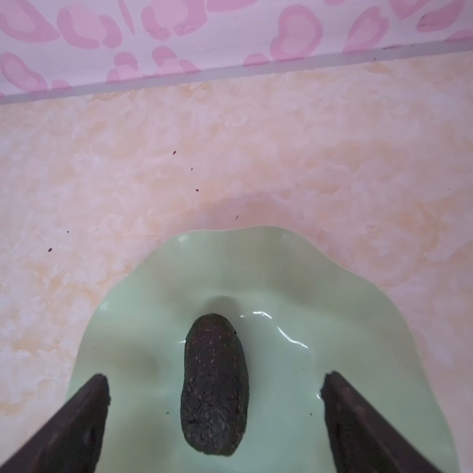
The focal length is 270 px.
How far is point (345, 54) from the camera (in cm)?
31.5
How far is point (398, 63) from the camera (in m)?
0.283
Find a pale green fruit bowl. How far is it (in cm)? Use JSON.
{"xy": [314, 321], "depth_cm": 19.8}
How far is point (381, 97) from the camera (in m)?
0.274
